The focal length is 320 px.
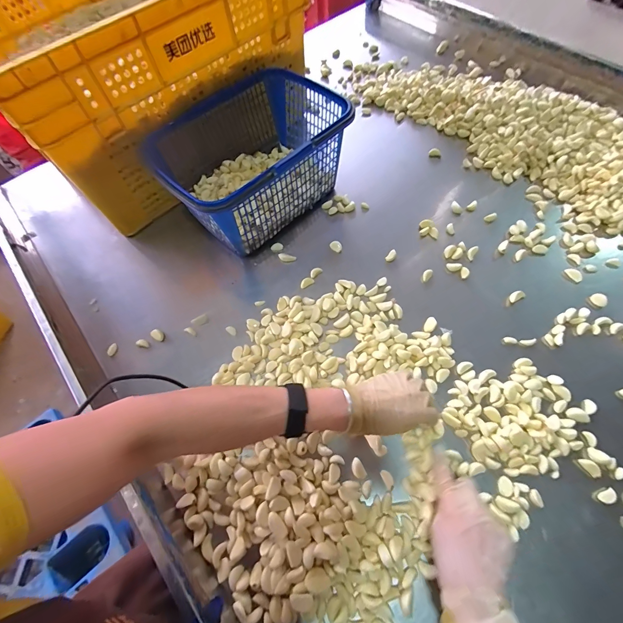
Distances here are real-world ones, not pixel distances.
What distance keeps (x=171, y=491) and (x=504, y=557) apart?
405mm

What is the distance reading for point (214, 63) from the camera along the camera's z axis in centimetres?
55.6

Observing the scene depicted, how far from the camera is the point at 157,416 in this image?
11.56 inches

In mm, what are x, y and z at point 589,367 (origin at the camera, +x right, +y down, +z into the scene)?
(425, 86, 487)

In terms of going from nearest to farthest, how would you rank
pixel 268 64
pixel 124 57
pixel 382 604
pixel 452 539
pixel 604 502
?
pixel 452 539, pixel 382 604, pixel 604 502, pixel 124 57, pixel 268 64

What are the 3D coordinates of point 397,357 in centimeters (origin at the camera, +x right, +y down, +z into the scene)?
(13.6, 7.4, 50.5)

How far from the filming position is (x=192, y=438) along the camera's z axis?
0.997 feet

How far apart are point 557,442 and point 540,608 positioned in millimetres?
200

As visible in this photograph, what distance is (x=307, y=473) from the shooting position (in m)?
0.437

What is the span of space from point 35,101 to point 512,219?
0.793m

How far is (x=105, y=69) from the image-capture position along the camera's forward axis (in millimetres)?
462

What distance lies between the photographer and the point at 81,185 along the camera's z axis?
54.1cm

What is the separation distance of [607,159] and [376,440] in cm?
71.1

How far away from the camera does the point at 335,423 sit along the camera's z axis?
15.05 inches

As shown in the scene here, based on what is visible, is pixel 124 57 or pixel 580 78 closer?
pixel 124 57

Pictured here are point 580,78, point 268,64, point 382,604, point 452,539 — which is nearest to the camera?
point 452,539

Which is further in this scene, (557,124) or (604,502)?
(557,124)

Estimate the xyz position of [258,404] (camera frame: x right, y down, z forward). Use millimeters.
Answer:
(-56, 99, 341)

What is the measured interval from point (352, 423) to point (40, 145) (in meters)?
0.582

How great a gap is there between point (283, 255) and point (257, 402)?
334 millimetres

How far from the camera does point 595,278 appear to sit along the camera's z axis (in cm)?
55.8

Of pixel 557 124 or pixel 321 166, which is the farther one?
pixel 557 124

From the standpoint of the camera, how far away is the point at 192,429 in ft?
1.000
